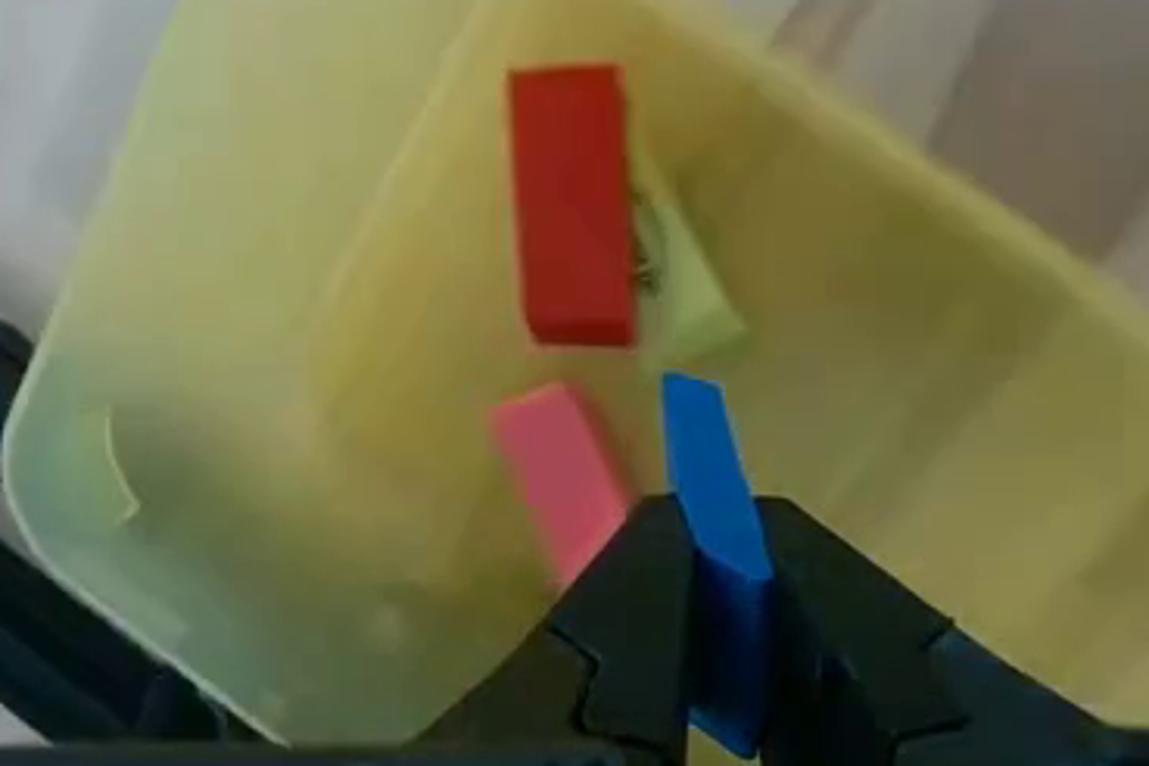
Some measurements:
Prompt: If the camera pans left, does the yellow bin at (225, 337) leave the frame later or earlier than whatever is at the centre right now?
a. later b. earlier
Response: a

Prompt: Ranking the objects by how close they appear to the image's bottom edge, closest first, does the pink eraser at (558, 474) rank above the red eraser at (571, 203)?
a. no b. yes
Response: b

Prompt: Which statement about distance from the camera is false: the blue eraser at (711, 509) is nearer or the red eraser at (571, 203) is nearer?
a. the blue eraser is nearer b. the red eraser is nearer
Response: b

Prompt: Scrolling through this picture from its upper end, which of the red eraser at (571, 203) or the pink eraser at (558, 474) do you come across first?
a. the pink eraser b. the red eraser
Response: b

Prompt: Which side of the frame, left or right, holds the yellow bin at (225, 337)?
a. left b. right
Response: a

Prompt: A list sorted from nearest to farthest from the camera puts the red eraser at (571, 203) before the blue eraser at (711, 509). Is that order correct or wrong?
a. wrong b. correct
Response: a

